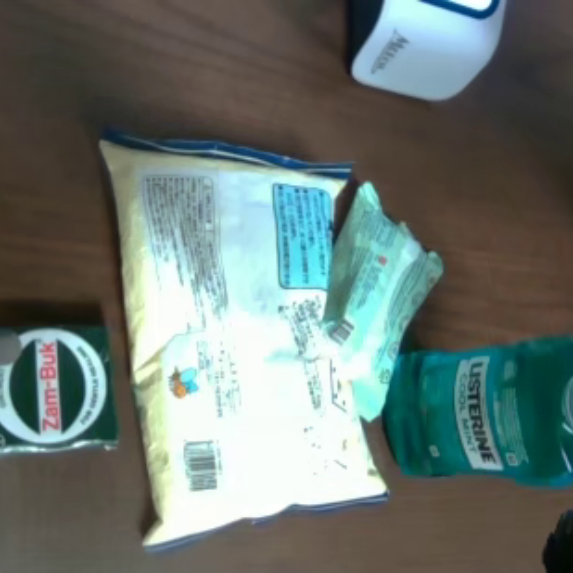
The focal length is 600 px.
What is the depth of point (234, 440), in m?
0.304
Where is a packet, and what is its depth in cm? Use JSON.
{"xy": [386, 271], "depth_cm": 36.0}
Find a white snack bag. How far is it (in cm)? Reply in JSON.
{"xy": [245, 405], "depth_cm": 30.7}
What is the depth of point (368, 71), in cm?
40.5
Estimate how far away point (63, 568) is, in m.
0.304
